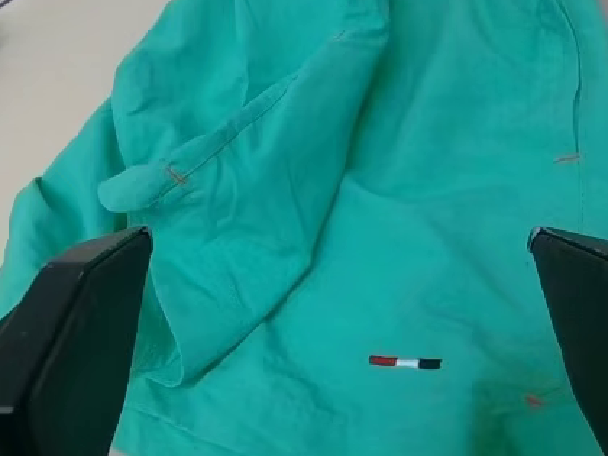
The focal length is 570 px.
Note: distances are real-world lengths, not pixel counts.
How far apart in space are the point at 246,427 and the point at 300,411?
2.2 centimetres

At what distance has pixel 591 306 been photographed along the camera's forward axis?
3.41 inches

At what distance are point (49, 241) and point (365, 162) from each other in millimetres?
155

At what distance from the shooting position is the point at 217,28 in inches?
12.69

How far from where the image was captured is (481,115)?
0.252 m

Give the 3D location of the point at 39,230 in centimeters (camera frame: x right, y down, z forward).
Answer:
(-12.9, 0.1, 27.4)

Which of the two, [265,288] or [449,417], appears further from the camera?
[265,288]

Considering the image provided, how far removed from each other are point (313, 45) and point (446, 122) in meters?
0.083

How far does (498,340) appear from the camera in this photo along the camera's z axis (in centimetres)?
20.2

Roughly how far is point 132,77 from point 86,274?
262 mm

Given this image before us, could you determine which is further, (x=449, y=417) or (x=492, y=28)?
(x=492, y=28)

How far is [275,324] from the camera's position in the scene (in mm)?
236

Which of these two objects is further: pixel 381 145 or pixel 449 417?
pixel 381 145

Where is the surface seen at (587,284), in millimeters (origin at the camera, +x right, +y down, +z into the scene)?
(43, 9, 88)

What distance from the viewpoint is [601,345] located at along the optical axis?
3.31 inches

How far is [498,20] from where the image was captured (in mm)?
273

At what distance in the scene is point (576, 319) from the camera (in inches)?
3.60

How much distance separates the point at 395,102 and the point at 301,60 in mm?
57

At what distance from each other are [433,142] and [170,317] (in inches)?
5.37

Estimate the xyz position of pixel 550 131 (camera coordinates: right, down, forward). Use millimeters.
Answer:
(102, -40, 238)

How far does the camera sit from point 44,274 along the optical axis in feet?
0.251
